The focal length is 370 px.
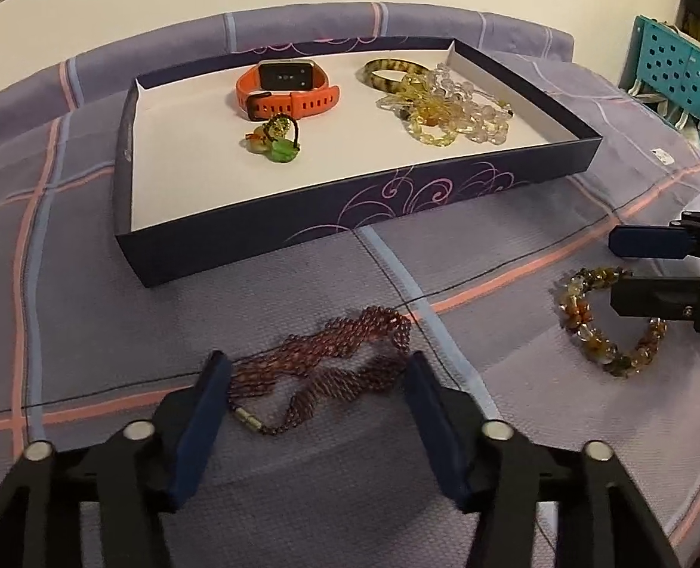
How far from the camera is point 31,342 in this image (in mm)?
113

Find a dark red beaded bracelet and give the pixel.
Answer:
(332,360)

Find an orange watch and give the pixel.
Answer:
(287, 89)

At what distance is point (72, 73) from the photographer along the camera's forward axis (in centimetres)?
22.5

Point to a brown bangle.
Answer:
[388,74]

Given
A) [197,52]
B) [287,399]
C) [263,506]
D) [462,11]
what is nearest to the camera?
[263,506]

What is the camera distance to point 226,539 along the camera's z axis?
8.6 cm

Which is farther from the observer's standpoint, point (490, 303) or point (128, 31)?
point (128, 31)

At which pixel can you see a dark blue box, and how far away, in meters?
(359,203), 0.154 meters

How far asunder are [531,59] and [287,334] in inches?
18.15

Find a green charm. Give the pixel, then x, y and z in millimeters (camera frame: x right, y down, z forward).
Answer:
(278,145), at (-37, -75, 186)

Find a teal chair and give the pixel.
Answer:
(672,68)

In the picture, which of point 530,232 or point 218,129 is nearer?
point 530,232

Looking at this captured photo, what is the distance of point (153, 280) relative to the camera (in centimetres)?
13.5

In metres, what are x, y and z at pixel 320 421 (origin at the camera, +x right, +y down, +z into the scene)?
(-0.009, 0.045, 0.114)

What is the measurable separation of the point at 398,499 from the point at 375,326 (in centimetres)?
6.4

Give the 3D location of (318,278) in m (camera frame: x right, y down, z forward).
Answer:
(-0.013, -0.002, 0.149)

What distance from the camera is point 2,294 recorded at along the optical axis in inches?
4.76

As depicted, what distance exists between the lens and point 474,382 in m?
0.127

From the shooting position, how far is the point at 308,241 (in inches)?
6.28

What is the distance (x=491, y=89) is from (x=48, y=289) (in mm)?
355

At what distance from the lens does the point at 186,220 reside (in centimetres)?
12.1

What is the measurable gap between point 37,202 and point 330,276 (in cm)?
18.5
